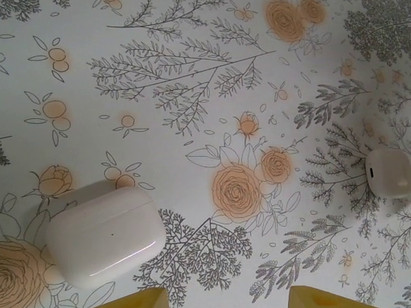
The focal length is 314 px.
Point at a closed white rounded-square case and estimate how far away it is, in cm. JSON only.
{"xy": [105, 234], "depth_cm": 16.5}
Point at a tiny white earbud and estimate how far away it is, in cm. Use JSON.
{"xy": [388, 171], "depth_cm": 27.3}
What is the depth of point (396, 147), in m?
0.31
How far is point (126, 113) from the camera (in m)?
0.21
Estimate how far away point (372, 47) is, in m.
0.33
